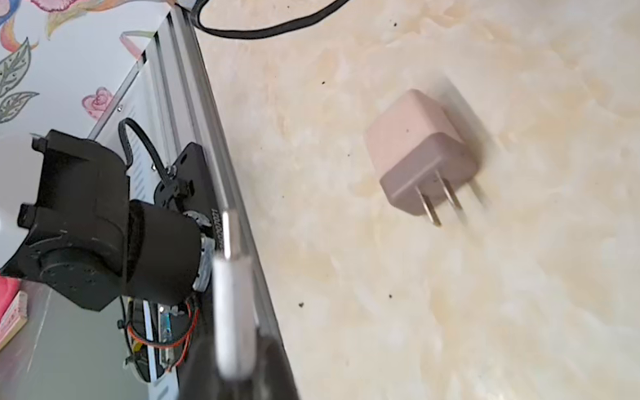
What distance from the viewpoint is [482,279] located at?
0.898ft

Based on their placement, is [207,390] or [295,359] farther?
[295,359]

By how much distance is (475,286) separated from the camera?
275 mm

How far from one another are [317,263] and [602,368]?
0.155 metres

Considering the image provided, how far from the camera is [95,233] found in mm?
331

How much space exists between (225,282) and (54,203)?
10.87 inches

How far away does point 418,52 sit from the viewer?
326mm

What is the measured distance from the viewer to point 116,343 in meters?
0.504

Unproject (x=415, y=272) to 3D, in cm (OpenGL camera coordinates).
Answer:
(4.5, -3.0, -30.0)

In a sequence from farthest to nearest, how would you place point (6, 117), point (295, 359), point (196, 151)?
point (6, 117), point (196, 151), point (295, 359)

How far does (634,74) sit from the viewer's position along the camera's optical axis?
242mm

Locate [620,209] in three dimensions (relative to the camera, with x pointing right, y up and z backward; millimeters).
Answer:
(113, 0, -239)

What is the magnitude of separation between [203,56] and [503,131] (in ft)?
1.099

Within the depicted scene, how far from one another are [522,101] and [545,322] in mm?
91

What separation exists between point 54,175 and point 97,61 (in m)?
0.347

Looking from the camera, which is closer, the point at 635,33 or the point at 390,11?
the point at 635,33

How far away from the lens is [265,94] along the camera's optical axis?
42.9cm

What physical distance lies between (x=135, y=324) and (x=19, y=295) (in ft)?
1.045

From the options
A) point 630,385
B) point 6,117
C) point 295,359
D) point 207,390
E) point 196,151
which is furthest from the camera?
point 6,117

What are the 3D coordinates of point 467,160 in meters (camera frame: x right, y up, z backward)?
(0.069, 0.021, -0.281)

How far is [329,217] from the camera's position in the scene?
0.351 metres

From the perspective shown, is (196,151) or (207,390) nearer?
(207,390)

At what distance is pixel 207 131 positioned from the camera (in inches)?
18.74
